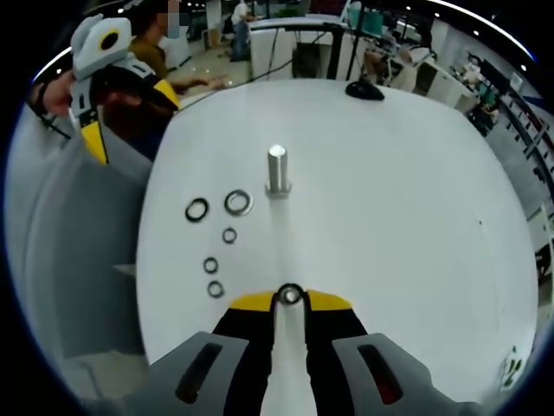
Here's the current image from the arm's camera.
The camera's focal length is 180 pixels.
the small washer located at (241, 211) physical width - 4cm.
